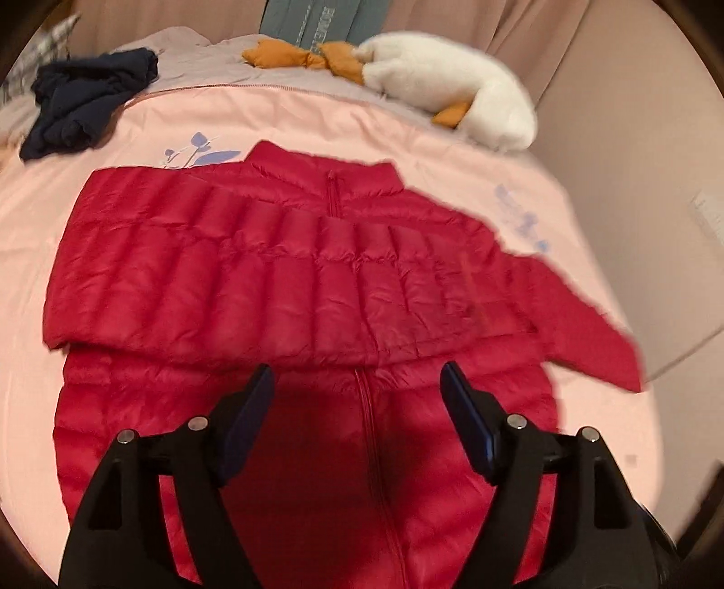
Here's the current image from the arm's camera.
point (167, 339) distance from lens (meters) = 0.12
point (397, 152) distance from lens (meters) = 0.44
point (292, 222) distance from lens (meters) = 0.21
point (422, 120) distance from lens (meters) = 0.49
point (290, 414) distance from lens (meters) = 0.13
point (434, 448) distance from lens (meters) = 0.13
